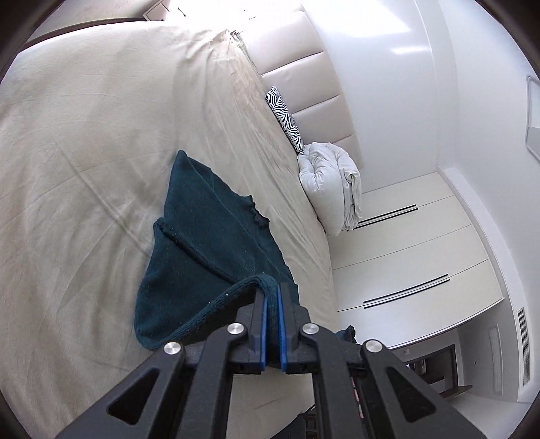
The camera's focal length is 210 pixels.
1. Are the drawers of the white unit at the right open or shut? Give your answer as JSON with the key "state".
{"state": "shut"}
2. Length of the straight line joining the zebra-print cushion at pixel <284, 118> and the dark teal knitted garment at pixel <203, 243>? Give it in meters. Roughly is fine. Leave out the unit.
1.43
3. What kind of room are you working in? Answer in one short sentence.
It is a bedroom.
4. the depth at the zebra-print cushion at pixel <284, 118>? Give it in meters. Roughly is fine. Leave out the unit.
1.40
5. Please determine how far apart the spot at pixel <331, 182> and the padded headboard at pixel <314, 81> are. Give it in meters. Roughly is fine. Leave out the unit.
0.95
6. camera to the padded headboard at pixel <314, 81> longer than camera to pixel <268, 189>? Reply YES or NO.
YES
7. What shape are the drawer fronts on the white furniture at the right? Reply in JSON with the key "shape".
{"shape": "rectangular"}
